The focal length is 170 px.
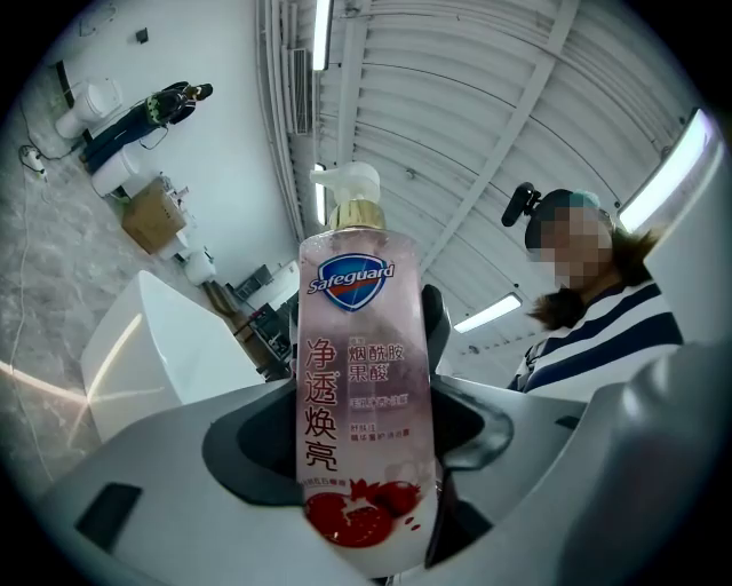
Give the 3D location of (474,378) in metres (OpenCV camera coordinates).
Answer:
(2.550, 1.962, 3.297)

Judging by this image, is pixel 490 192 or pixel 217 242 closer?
pixel 490 192

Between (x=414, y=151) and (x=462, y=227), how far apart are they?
98.0cm

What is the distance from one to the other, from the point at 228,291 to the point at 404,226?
3.994m

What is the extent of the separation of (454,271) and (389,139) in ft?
6.018

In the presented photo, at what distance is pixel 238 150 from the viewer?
1922 millimetres

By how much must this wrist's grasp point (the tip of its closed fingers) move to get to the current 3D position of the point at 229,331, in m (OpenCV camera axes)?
(-0.930, 0.217, 0.900)

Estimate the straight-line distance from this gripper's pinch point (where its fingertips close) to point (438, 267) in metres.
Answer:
2.478

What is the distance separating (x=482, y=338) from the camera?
2.542m

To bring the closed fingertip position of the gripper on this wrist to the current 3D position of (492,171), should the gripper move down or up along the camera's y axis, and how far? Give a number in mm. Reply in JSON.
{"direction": "up", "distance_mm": 1090}

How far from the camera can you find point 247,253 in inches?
138.82

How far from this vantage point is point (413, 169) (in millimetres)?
1666

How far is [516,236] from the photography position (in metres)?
1.336

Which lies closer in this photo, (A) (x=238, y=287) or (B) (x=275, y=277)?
(A) (x=238, y=287)

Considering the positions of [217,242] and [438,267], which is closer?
[438,267]

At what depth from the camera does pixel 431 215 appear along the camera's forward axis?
1.924 metres

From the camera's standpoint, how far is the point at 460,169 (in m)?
1.342

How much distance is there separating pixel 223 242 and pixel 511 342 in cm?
544.4

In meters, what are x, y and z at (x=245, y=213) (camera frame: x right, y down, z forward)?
(-2.307, -1.562, 2.850)

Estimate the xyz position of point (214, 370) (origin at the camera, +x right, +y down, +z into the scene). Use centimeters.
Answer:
(-62.2, 32.8, 55.7)

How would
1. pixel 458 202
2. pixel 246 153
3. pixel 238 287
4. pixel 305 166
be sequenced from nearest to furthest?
1. pixel 458 202
2. pixel 246 153
3. pixel 305 166
4. pixel 238 287

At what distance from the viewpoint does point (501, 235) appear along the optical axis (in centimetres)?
144.2

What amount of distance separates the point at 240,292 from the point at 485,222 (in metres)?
4.955

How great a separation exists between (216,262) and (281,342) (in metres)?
2.215

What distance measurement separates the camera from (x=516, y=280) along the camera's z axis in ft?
5.221

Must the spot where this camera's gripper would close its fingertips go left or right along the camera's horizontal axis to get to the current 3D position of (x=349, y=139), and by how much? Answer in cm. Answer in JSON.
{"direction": "left", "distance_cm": 17.2}

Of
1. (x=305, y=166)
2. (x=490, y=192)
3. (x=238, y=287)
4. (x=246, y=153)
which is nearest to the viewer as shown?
(x=490, y=192)
